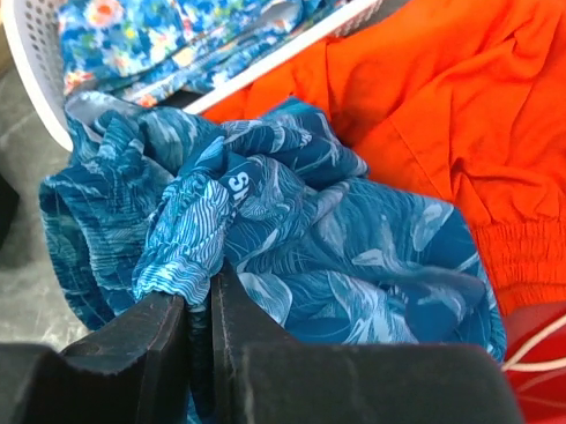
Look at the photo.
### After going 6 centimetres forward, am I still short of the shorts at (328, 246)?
nope

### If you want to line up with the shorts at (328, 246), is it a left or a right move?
right

